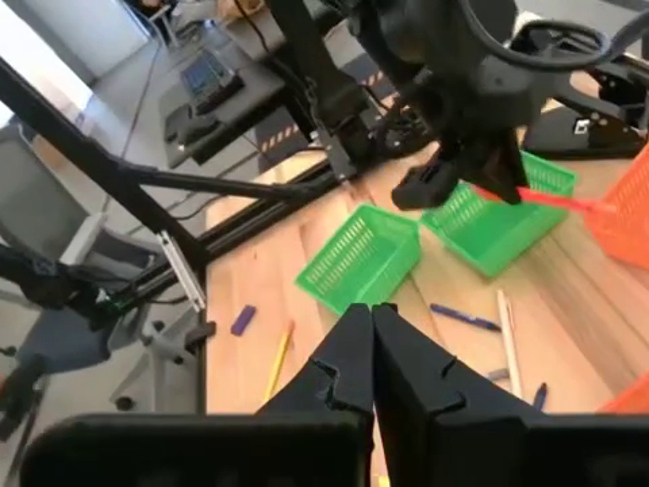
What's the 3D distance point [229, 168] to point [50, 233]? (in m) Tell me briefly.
About 1.64 m, straight-line.

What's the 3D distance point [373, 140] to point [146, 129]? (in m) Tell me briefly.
About 4.21 m, straight-line.

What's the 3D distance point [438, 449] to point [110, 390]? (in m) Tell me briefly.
About 2.46 m, straight-line.

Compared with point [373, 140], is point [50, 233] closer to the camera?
no

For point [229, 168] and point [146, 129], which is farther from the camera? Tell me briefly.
Point [146, 129] is the farther one.

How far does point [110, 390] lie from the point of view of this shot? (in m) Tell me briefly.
Roughly 2.16 m from the viewpoint.

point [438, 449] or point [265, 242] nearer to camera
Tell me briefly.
Point [438, 449] is closer.

